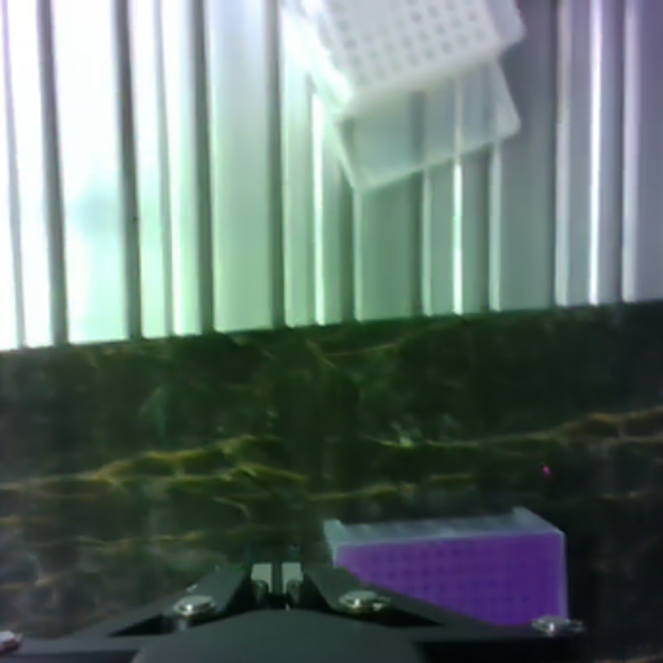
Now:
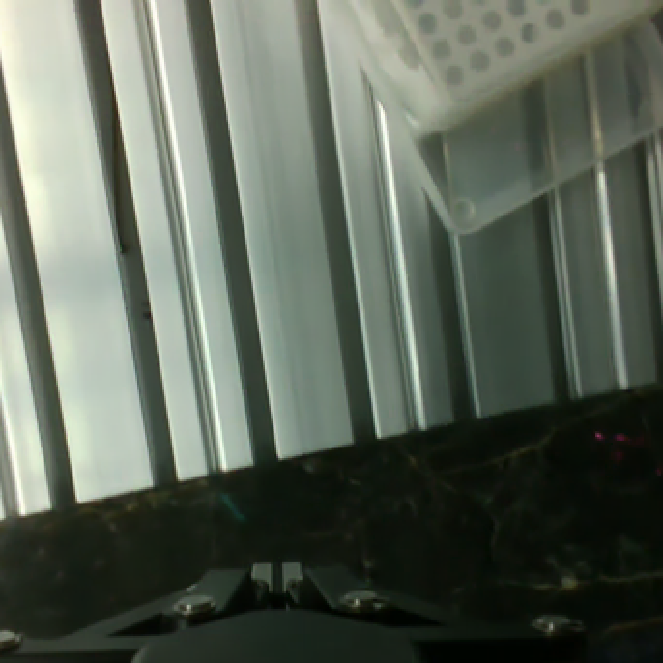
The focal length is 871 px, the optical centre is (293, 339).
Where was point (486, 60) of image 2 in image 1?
[384, 73]
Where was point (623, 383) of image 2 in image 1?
[457, 310]
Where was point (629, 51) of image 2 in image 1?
[485, 81]
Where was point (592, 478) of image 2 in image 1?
[429, 372]
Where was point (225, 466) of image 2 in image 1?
[178, 332]
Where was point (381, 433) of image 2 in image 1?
[290, 323]
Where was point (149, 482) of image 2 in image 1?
[123, 336]
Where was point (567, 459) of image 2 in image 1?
[414, 357]
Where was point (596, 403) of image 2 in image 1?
[437, 321]
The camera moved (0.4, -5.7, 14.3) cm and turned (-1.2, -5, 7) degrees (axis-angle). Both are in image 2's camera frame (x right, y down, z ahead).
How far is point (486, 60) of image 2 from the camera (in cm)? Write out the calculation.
Match in image 1: (384, 73)
Lens distortion: small
Without the rotation = (384, 73) rotated by (1.2, 5, -7) degrees = (427, 36)
Parallax in x = 427 - 486 = -59 px
Pixels from centre = 427 - 293 = 134 px
Depth = (focal length * move right - pixels from centre * move ahead) / parallax = (871 * 0.4 - 134 * 14.3) / (-59) = (348.4 - 1916.2) / (-59) = -1567.8 / (-59) = 26.6 cm
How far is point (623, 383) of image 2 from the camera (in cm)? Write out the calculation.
Match in image 1: (457, 310)
Lens distortion: small
Without the rotation = (457, 310) rotated by (1.2, 5, -7) degrees = (531, 266)
Parallax in y = 266 - 383 = -117 px
Pixels from centre = 266 - 339 = -73 px
Depth = (focal length * move down - pixels from centre * move ahead) / parallax = (871 * (-5.7) - (-73) * 14.3) / (-117) = (-4964.7 - (-1043.9)) / (-117) = -3920.8 / (-117) = 33.5 cm
